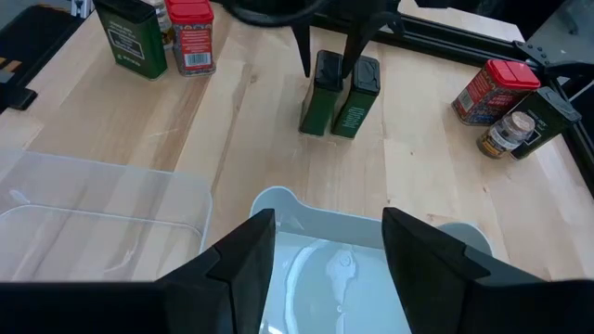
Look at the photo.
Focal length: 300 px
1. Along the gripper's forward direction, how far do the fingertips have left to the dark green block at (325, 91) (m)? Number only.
0.220
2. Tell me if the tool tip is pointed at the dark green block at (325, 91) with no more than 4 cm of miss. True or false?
true
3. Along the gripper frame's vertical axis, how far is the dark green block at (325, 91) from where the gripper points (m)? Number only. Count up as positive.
0.021
